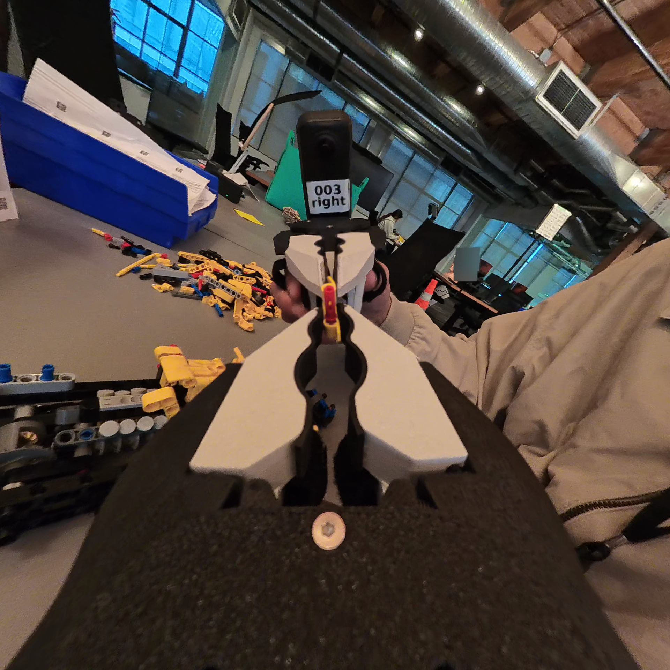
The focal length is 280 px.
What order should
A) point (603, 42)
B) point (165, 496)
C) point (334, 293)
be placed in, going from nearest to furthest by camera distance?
1. point (165, 496)
2. point (334, 293)
3. point (603, 42)

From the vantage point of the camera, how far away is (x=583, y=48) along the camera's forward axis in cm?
300.6

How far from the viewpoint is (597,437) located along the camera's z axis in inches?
10.78

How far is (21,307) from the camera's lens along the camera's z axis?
22.5cm

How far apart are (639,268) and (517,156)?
5801mm

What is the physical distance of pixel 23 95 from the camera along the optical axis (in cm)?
42.3

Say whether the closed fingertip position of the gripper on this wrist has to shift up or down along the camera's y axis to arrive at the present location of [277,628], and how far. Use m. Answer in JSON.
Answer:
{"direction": "down", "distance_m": 0.056}

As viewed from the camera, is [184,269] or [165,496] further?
[184,269]

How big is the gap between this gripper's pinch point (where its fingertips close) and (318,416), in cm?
15.6

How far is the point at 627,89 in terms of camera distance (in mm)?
3002

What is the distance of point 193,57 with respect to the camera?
4952 mm

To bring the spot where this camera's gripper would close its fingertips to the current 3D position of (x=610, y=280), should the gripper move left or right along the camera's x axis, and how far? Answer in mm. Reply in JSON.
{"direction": "right", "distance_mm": 321}

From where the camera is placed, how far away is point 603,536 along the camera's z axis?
230 millimetres

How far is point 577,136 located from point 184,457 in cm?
440.9

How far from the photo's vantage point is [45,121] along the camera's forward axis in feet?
1.089

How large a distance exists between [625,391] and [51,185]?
0.707 meters

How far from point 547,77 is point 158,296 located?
4.177 metres

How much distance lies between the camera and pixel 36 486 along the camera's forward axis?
0.411 feet

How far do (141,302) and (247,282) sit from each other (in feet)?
0.444

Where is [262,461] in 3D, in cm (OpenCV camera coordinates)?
(-1.7, 2.9, 6.5)

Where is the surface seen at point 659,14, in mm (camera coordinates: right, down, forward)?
(2761, -2734, 2395)

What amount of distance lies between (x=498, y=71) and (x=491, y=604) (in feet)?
13.739

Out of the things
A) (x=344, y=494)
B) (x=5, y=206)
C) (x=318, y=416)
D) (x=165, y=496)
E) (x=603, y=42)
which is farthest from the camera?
(x=603, y=42)

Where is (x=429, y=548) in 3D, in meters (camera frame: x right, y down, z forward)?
(0.016, 0.036, 0.047)

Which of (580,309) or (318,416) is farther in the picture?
(580,309)

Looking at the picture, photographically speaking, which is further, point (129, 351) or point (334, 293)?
point (129, 351)

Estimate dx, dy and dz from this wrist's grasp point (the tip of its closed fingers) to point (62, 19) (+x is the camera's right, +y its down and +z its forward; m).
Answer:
(-0.872, -0.996, 0.748)
